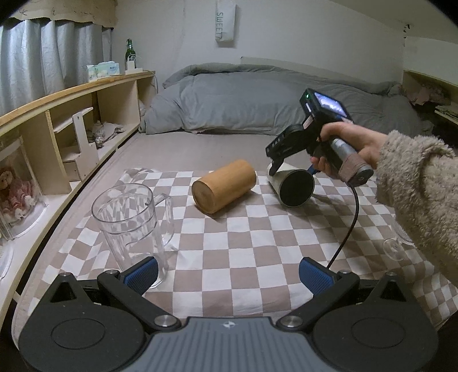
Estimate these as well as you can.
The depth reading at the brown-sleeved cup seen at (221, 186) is 38.2 centimetres.
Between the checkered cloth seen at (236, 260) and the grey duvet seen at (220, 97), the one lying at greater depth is the grey duvet.
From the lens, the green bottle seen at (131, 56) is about 99.0 centimetres away.
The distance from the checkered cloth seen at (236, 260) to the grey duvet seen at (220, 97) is 90.1 centimetres.
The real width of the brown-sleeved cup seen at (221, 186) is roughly 6.5 centimetres.
